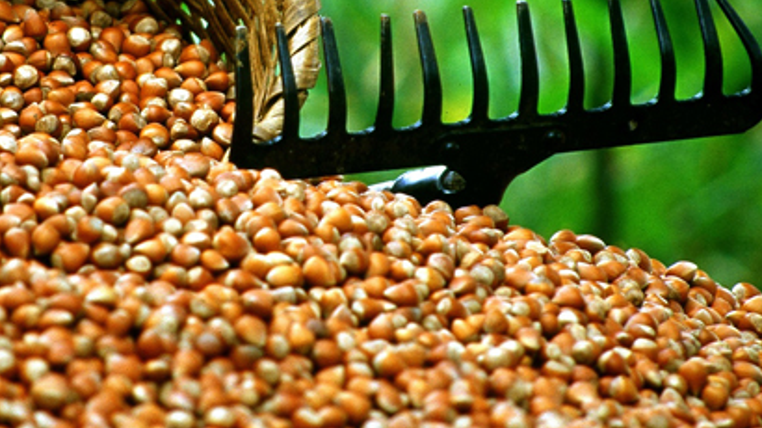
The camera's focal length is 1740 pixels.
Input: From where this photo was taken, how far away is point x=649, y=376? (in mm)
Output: I'd say 861 millimeters.
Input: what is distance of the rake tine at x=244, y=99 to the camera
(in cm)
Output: Estimated at 96 centimeters.
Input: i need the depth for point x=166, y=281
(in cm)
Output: I'd estimate 85 centimeters.
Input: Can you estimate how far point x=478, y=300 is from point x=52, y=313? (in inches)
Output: Straight line: 9 inches.
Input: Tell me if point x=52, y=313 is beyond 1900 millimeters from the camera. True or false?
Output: False
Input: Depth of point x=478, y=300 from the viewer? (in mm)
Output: 880 millimeters.
